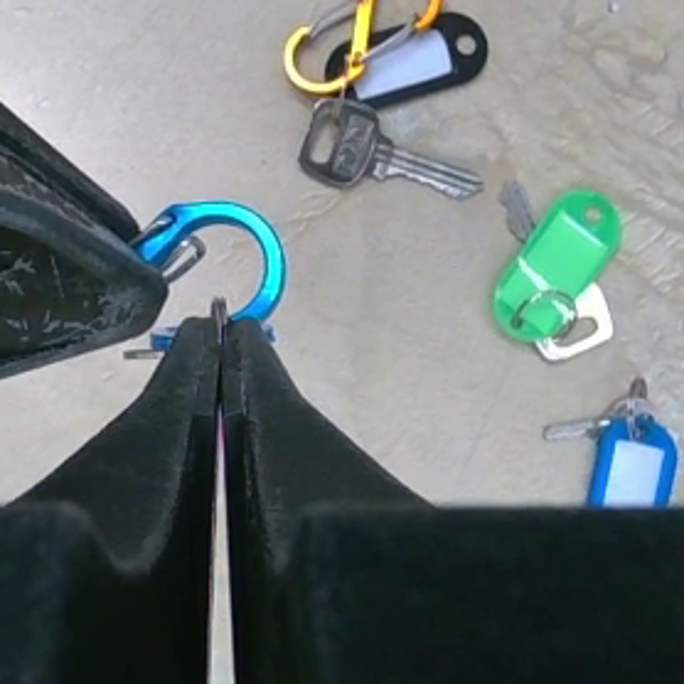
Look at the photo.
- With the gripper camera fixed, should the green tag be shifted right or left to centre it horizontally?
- Left
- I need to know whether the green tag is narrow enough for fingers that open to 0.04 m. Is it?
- Yes
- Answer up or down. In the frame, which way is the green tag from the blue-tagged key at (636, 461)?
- Up
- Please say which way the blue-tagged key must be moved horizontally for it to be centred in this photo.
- Left
